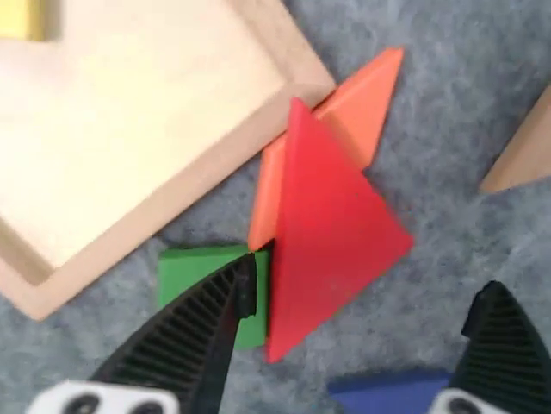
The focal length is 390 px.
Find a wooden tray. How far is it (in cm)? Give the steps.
Location: (131, 112)
Edges: (56, 39), (187, 206)
Span in pixels = sqrt((187 - 56)^2 + (206 - 39)^2) = 212 px
Physical span: about 6.1 cm
Distance = focal length * physical span / span in pixels = 390 * 6.1 / 212 = 11.2 cm
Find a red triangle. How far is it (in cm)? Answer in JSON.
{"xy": [339, 237], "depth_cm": 12.4}
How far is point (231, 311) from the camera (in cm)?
10.5
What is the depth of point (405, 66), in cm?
12.5
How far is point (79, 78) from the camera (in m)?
0.116
